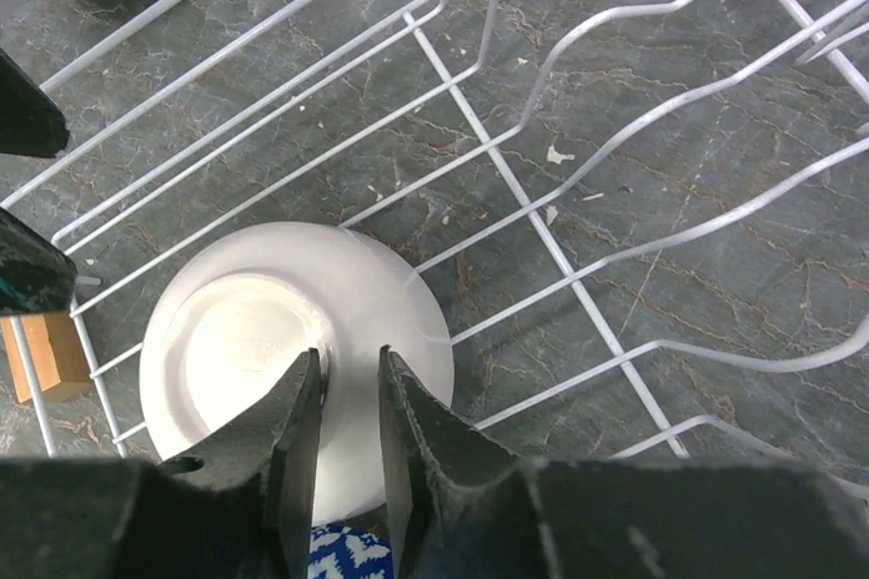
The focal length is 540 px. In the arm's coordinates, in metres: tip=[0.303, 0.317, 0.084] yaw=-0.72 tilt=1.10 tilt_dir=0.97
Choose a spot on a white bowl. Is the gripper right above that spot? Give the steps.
White bowl: at (290, 287)
Going straight down, the gripper lands at: (355, 363)
Gap right in the picture ≈ -0.018 m
Gap up in the picture ≈ 0.022 m
Picture right, in the arm's axes = (cos(yaw), sin(yaw)) = (cos(-0.72), sin(-0.72)) = (0.752, -0.659)
Picture up, in the arm's axes = (-sin(yaw), cos(yaw)) = (0.659, 0.752)
Move = gap right · picture right + gap up · picture up = -0.018 · (0.752, -0.659) + 0.022 · (0.659, 0.752) = (0.001, 0.028) m
Target = tip + move = (0.303, 0.317) + (0.001, 0.028) = (0.304, 0.345) m
Length of the move = √(0.001² + 0.028²) = 0.028 m
Lined up (within 0.02 m)? 0.028 ≥ 0.02, so no
